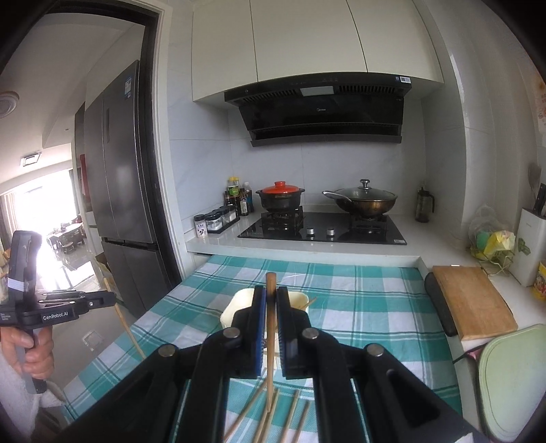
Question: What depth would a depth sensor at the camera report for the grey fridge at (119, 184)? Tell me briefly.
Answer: 96.3cm from the camera.

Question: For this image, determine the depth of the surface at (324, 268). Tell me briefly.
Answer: Estimated at 74.0cm.

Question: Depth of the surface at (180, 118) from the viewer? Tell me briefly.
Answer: The camera is 84.6cm from the surface at (180, 118).

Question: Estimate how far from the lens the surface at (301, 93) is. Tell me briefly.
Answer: Somewhere near 84.1cm.

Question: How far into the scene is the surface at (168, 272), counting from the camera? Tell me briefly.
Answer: 102.4cm from the camera.

